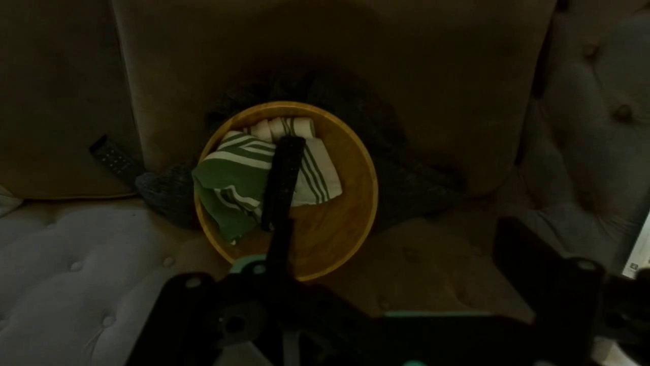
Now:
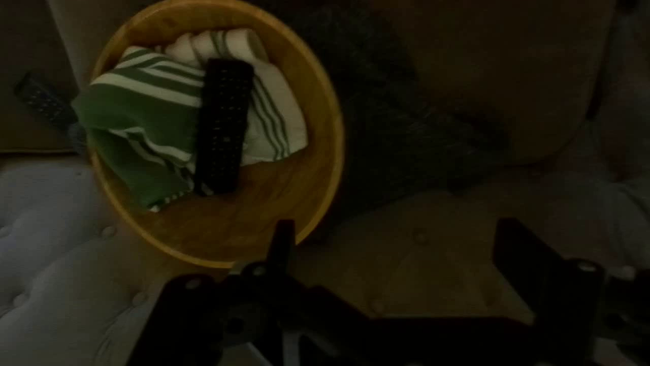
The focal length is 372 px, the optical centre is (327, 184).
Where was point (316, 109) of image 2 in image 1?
[351, 169]
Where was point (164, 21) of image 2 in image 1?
[253, 113]
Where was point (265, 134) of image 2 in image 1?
[309, 185]
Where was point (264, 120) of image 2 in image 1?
[308, 175]
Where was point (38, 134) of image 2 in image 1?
[98, 183]
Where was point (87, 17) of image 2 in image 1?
[164, 96]
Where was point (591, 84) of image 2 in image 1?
[517, 145]
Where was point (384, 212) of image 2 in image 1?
[383, 236]
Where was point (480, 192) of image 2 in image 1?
[448, 219]
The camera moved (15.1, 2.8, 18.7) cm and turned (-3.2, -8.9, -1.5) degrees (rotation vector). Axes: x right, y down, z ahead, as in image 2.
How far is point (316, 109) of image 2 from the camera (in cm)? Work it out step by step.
Match in image 1: (351, 169)
Lens distortion: small
Without the rotation = (351, 169) rotated by (3.2, 8.9, 1.5) degrees = (411, 149)
Disparity in x = 411 − 316 = 95 px
Pixels from centre = 411 − 327 = 84 px
Depth = (focal length × move right − pixels from centre × move ahead) ÷ disparity = (372 × 15.1 − 84 × 18.7) ÷ 95 = (5617.2 − 1570.8) ÷ 95 = 4046.4 ÷ 95 = 42.6 cm
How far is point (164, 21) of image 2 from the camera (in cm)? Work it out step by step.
Match in image 1: (253, 113)
Lens distortion: small
Without the rotation = (253, 113) rotated by (3.2, 8.9, 1.5) degrees = (313, 92)
Disparity in x = 313 − 164 = 149 px
Pixels from centre = 313 − 327 = -14 px
Depth = (focal length × move right − pixels from centre × move ahead) ÷ disparity = (372 × 15.1 − (-14) × 18.7) ÷ 149 = (5617.2 − (-261.8)) ÷ 149 = 5879 ÷ 149 = 39.5 cm
